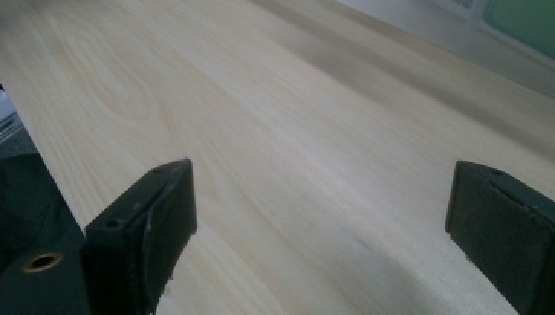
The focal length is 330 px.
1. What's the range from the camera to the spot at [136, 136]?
204 millimeters.
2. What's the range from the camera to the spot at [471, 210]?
86 millimeters.
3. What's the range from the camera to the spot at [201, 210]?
170 millimeters.
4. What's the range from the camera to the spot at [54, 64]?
258 millimeters.
